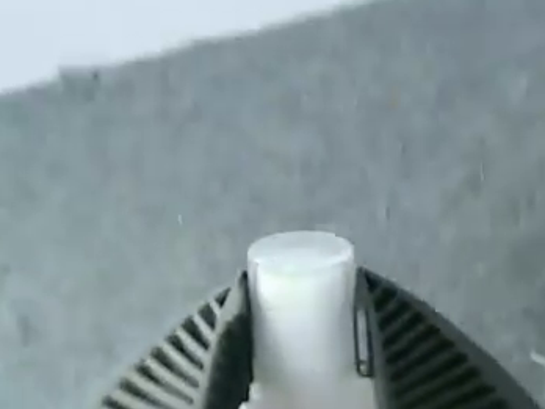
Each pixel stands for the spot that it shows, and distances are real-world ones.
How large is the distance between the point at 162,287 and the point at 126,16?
0.219 m

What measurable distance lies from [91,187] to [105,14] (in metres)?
0.140

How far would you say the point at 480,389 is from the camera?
93mm

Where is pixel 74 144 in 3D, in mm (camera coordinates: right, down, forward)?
(-131, -40, 484)

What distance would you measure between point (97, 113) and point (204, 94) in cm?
7.6

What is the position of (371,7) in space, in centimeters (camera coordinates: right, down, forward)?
(6.7, -13.4, 47.2)

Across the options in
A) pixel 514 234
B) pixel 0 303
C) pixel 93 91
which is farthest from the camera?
pixel 93 91

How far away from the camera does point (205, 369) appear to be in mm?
103

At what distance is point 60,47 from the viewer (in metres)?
0.544

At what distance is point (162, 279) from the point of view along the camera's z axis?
41.2 centimetres

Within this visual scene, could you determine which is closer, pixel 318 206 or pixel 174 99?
pixel 318 206

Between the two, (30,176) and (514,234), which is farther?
(30,176)

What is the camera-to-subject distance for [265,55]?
0.477m

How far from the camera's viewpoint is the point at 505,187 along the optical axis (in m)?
0.379

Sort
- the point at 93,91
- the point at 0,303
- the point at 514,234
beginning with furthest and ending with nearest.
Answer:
the point at 93,91, the point at 0,303, the point at 514,234

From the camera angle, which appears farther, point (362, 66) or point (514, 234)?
point (362, 66)

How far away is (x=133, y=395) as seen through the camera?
10.0 centimetres

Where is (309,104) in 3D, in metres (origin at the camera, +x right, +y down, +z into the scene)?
(0.023, -0.064, 0.446)

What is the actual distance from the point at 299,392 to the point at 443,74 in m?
0.338

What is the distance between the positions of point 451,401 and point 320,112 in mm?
358

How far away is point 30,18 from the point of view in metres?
0.527

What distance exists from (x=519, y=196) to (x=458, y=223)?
0.120 ft

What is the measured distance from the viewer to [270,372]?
12.6 centimetres
